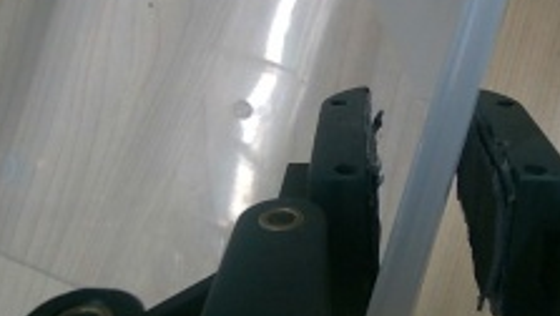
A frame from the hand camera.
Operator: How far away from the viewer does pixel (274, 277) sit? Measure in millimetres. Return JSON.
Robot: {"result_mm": 67}
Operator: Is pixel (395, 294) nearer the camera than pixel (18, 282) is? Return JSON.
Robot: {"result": true}
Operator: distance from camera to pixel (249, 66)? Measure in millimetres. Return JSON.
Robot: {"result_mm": 181}
